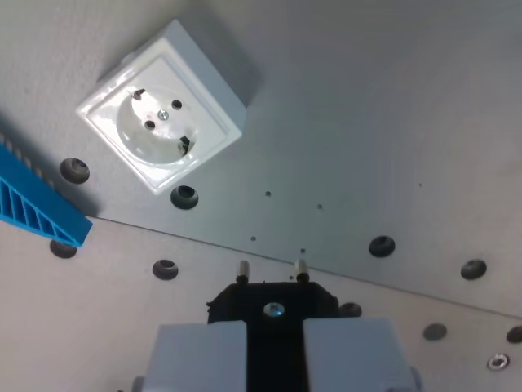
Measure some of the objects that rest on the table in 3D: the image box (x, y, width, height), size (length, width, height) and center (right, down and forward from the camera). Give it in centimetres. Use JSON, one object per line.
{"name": "white power socket", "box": [77, 20, 169, 174], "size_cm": [6.0, 5.9, 5.1], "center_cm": [-4.9, -4.9, 27.1]}

